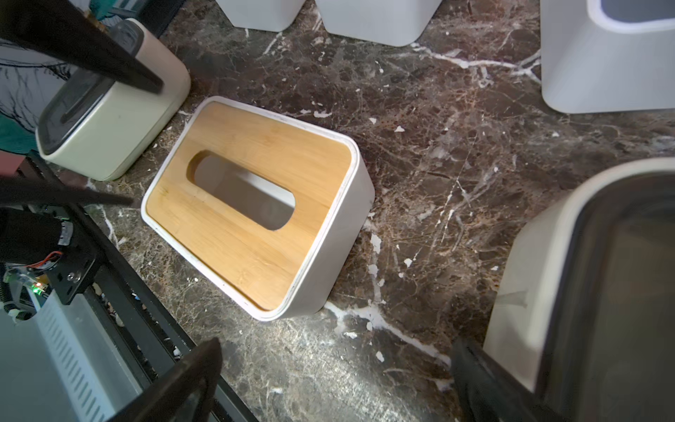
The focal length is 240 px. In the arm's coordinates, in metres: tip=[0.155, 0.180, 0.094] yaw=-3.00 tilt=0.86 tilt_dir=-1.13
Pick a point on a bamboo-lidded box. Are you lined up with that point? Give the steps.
Bamboo-lidded box: at (219, 211)
Going straight down, the gripper lands at: (375, 332)
Error right in the picture ≈ -0.102 m
Error up in the picture ≈ 0.078 m
Picture right, in the arm's axes = (cos(yaw), sin(yaw)) = (cos(-3.00), sin(-3.00)) = (-0.990, -0.141)
Picture up, in the arm's axes = (-sin(yaw), cos(yaw)) = (0.141, -0.990)
Move = error right × picture right + error up × picture up = -0.102 × (-0.990, -0.141) + 0.078 × (0.141, -0.990) = (0.112, -0.063) m
Target = tip + move = (0.155, 0.180) + (0.112, -0.063) = (0.267, 0.117) m
Distance to move = √(0.112² + (-0.063)²) = 0.129 m
Lined up (within 0.02 m)? 0.129 ≥ 0.02, so no
